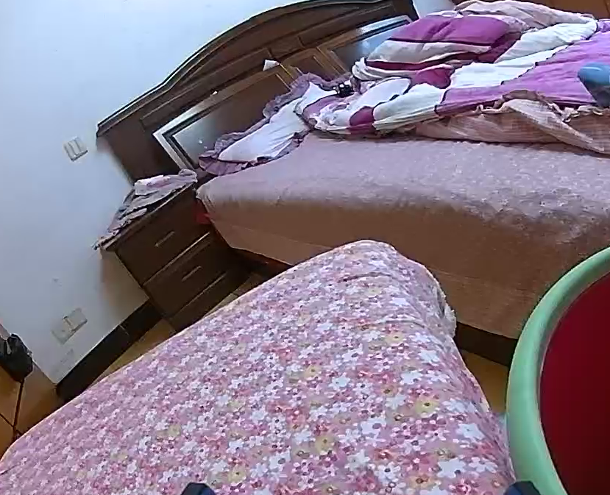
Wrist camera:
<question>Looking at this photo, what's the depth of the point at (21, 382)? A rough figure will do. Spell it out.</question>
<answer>One hundred fifty-two centimetres.</answer>
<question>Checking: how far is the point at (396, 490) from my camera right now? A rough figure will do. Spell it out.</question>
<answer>Eighteen centimetres.</answer>
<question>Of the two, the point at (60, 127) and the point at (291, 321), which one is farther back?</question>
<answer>The point at (60, 127).</answer>
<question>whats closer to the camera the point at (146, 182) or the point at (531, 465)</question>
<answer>The point at (531, 465).</answer>
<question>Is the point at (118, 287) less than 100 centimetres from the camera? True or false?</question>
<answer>False.</answer>
